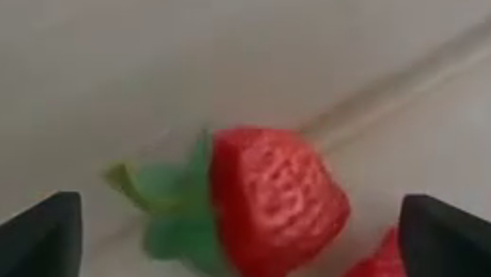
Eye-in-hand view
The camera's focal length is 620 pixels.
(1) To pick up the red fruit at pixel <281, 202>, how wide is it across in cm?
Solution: 2.3 cm
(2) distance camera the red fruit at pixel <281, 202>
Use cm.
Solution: 11.3 cm
